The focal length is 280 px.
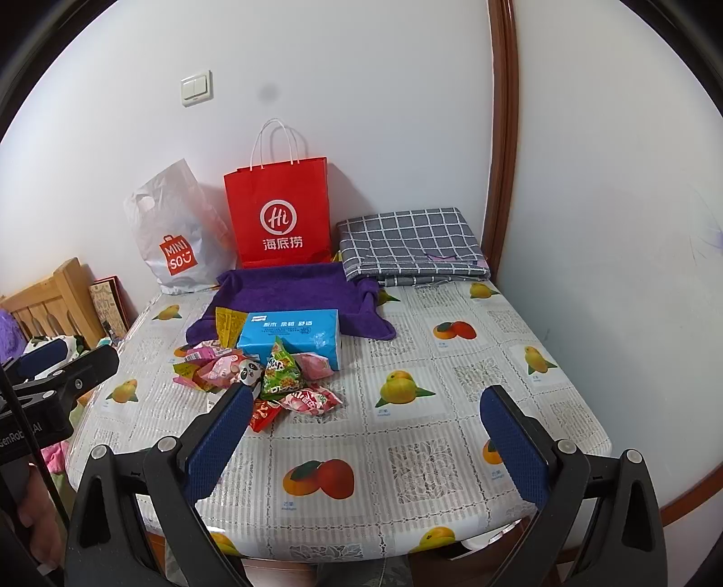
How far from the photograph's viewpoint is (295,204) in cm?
56.5

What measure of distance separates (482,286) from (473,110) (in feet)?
1.57

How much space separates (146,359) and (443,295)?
0.64 metres

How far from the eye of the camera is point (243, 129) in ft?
1.75

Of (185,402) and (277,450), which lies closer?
(277,450)

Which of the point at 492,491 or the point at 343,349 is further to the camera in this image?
the point at 343,349

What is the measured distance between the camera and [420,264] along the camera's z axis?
60.3 cm

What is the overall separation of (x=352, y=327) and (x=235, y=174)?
41.3 centimetres

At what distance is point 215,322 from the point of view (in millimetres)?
463

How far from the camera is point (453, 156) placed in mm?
647

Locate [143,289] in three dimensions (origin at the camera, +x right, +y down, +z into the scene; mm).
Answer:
(-769, -60, 732)

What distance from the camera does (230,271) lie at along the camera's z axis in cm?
60.7

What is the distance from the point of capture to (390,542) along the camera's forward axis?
21.2 cm

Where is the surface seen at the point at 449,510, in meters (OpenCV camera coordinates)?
(0.091, 0.224, 0.236)

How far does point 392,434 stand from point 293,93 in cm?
72.2

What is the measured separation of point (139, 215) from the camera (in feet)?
1.49

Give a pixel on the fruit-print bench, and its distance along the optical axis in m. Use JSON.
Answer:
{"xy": [406, 451], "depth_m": 0.303}

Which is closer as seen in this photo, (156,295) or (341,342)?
(341,342)
